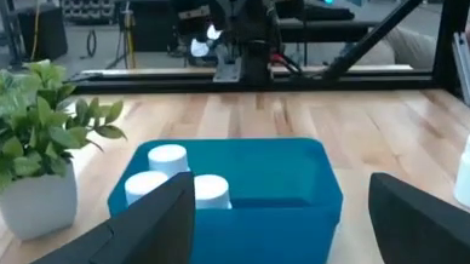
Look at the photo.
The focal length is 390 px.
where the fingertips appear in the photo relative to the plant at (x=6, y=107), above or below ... below
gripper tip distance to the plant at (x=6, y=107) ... 29 centimeters
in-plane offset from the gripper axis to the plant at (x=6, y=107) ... left: 21 centimeters, then down: 4 centimeters
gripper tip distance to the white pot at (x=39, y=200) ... 32 centimeters
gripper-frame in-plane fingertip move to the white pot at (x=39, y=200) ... left: 20 centimeters, then down: 13 centimeters
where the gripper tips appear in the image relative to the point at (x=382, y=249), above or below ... above
